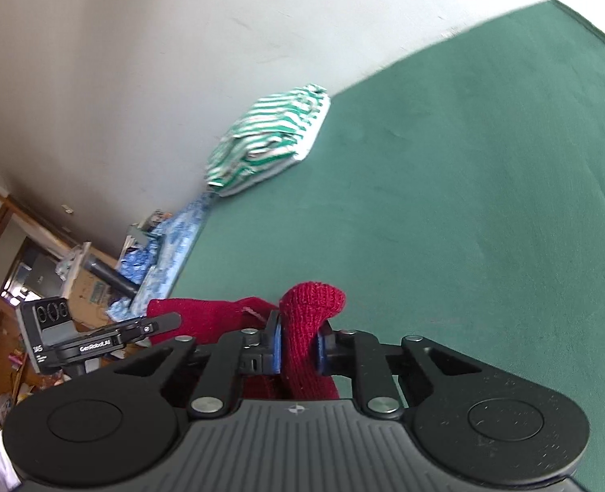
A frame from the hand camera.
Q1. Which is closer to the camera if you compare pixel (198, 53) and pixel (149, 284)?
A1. pixel (198, 53)

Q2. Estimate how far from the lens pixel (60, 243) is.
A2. 149.9cm

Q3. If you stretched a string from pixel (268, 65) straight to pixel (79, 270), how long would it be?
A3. 124.2cm

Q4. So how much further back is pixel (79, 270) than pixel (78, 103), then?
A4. 47.8cm

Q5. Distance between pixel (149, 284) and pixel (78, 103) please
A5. 59.7cm

